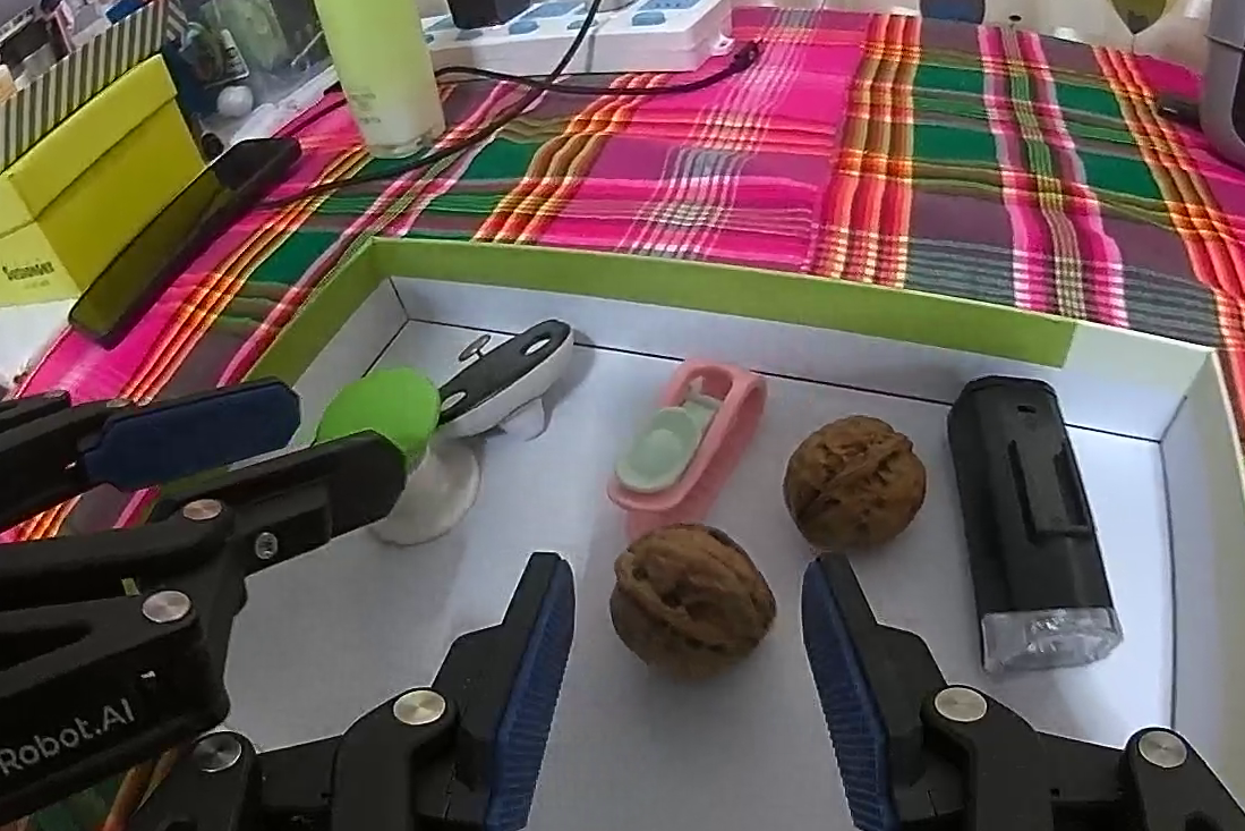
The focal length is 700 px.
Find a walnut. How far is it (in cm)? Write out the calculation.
Location: (689, 601)
Edges: (642, 536), (730, 664)
Size in pixels = sqrt((730 - 642)^2 + (664 - 536)^2) = 155 px
Physical size ≈ 2.9 cm
Distance = focal length * physical size / size in pixels = 700 * 2.9 / 155 = 13.1 cm
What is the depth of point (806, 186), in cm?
24.6
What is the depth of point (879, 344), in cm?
16.4
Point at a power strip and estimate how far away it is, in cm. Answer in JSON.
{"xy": [658, 33], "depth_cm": 32.9}
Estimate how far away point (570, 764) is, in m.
0.12
